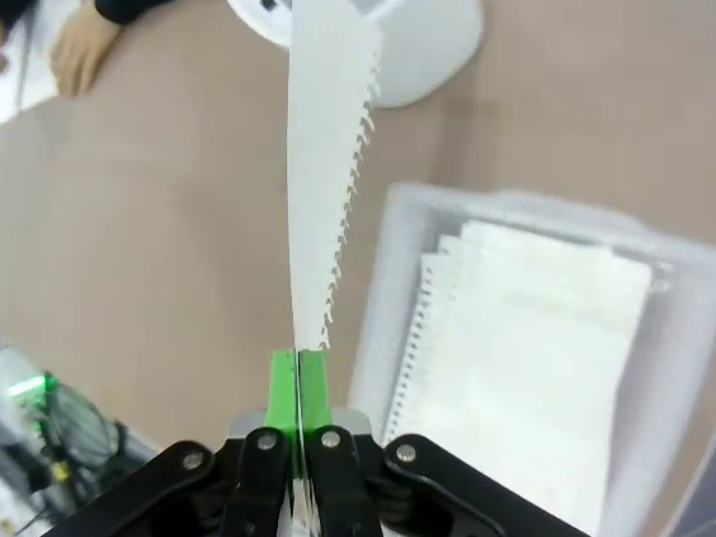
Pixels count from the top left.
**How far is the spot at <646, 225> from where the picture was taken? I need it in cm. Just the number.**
28.2

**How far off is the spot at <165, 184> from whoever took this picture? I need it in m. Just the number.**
0.428

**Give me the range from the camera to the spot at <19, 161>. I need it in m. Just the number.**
0.538

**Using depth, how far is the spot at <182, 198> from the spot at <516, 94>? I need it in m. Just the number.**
0.313

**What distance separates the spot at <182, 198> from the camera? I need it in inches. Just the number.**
16.6

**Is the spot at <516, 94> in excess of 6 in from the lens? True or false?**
True.

